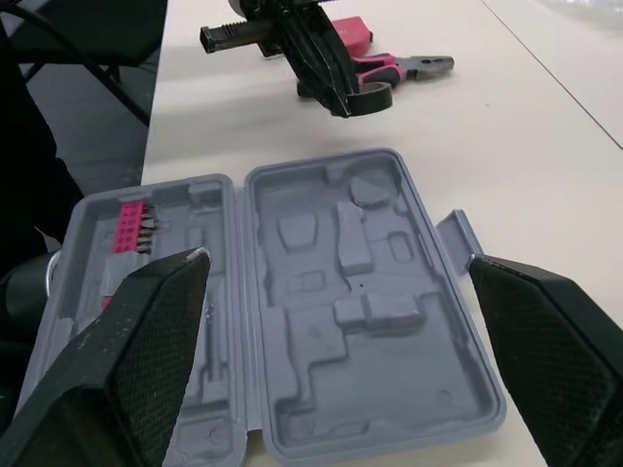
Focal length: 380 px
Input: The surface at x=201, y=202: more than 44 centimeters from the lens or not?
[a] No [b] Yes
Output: [a]
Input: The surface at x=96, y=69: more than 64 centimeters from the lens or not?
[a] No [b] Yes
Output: [b]
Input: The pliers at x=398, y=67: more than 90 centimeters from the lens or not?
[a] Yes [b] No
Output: [b]
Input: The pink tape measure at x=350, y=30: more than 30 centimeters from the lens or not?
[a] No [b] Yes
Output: [b]
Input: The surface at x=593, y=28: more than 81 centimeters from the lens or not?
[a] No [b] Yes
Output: [a]
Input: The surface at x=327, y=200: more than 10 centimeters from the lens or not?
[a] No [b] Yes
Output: [b]
